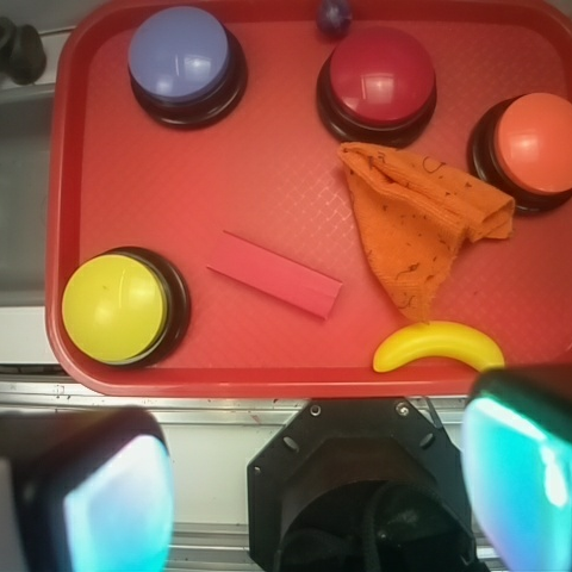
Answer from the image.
**How wide do my fingers need to spread to hold the red button at x=380, y=72 (cm)?**
7.2

**From where this photo was taken, how far away is the yellow button at x=114, y=306 (cm)?**
24.7

**Give your best guess for how wide the red block is. In cm, please.**
2.7

**How long is the red block, as best you can tell (cm)?**
9.1

**How much distance lies between the red block at x=274, y=275 and the red button at x=380, y=72, point to point (cm)?**
15.1

**Say how far the red tray at x=198, y=364 is from the yellow button at x=114, y=306. In cm, please.**
6.9

